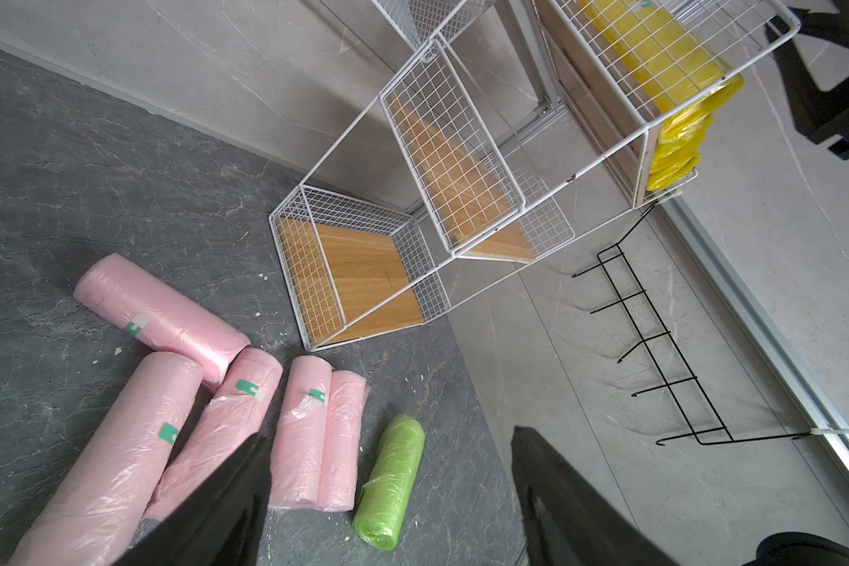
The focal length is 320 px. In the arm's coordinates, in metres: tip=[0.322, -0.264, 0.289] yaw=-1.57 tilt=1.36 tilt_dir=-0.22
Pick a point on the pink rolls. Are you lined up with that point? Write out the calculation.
Pink rolls: at (223, 428)
Spot straight below the gripper: (120, 549)
Error right in the picture: about 0.025 m
Error up in the picture: about 0.073 m
Picture right, in the arm's axes = (cos(yaw), sin(yaw)) = (cos(-1.57), sin(-1.57)) = (0.001, -1.000)
Picture up, in the arm's axes = (-sin(yaw), cos(yaw)) = (1.000, 0.001)
Move = error right * picture right + error up * picture up = 0.025 * (0.001, -1.000) + 0.073 * (1.000, 0.001) = (0.073, -0.025) m
Target = tip + move = (0.322, -0.264) + (0.073, -0.025) = (0.395, -0.289) m
Length of the move = sqrt(0.073^2 + (-0.025)^2) = 0.077 m
Lined up (within 0.02 m)? 0.077 >= 0.02, so no
